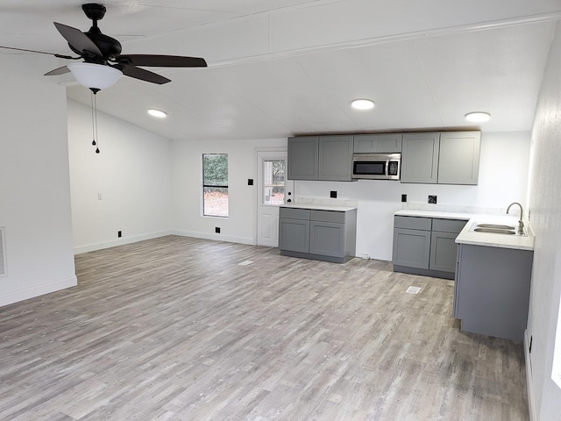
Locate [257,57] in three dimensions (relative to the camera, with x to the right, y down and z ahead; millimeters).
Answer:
(-189, -1242, 3119)

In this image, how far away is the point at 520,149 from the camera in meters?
5.00

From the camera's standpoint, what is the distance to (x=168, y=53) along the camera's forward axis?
346 centimetres

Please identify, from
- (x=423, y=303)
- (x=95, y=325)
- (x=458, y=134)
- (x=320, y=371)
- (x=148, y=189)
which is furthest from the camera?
(x=148, y=189)

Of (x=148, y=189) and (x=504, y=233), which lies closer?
(x=504, y=233)

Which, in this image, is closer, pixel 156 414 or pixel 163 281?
pixel 156 414

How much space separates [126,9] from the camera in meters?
2.70

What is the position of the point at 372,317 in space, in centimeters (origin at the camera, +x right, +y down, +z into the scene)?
(89, 104, 374)

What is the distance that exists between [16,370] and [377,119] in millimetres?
4542

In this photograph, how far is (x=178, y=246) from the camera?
6.92 meters

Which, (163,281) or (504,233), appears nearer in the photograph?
(504,233)

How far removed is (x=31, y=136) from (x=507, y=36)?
4510 millimetres

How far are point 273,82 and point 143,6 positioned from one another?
1.74m

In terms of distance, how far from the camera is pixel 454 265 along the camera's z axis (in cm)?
493

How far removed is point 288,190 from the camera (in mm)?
6762

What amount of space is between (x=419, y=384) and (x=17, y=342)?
3119 mm

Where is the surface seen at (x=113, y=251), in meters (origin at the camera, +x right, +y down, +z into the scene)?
(-2.83, 0.69, 6.50)

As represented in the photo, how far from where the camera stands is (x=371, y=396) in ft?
8.00

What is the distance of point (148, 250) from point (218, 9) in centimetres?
473

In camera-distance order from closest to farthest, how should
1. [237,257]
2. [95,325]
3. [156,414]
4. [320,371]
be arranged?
[156,414] → [320,371] → [95,325] → [237,257]

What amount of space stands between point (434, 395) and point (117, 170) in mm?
6111

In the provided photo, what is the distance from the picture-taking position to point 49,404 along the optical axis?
231cm

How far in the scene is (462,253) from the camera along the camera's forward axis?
132 inches
